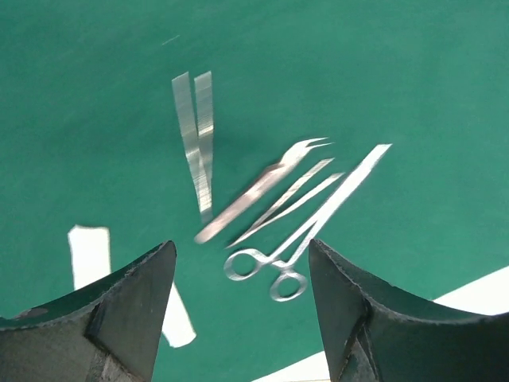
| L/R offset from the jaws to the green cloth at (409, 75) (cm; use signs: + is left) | -11.0 |
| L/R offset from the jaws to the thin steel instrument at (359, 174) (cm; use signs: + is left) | -8.5 |
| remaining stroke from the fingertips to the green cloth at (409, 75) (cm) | 11.7 |
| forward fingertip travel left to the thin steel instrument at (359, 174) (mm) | 86 |
